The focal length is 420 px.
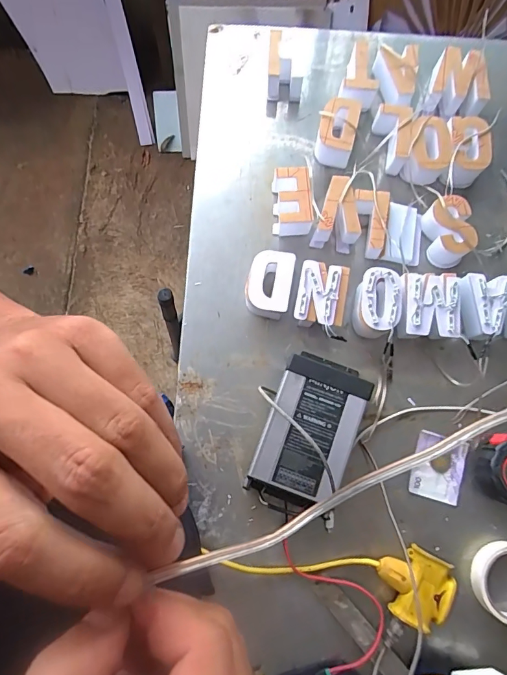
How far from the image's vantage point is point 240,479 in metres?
0.55

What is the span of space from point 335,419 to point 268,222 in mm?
305

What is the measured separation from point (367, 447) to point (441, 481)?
10.8 cm

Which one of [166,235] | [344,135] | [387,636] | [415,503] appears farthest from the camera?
[166,235]

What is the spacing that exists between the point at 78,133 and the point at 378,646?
1.73 metres

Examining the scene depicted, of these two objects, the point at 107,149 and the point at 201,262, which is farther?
the point at 107,149

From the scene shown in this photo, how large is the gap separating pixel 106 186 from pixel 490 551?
1.50 meters

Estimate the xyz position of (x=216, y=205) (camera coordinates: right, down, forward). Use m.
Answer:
(-0.056, -0.202, 0.644)

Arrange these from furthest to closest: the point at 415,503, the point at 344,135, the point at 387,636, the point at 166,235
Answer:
the point at 166,235 → the point at 344,135 → the point at 415,503 → the point at 387,636

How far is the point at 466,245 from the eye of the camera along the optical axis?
0.58 meters

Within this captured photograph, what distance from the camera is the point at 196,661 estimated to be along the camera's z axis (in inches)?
5.12

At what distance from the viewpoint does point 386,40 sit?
68.7 cm

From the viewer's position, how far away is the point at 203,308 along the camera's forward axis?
0.60m

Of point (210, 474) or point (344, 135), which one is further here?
point (344, 135)

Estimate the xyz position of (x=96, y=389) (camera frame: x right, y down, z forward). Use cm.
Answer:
(-5.1, 1.7, 13.8)

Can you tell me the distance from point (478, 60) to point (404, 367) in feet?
1.56

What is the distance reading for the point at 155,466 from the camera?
0.465 feet

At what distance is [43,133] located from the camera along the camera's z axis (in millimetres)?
1548

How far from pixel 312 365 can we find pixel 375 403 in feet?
0.36

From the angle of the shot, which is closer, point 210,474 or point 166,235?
point 210,474

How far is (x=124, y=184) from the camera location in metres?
1.51

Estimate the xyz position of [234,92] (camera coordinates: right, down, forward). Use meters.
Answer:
(-0.032, -0.404, 0.699)

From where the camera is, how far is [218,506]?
545 millimetres
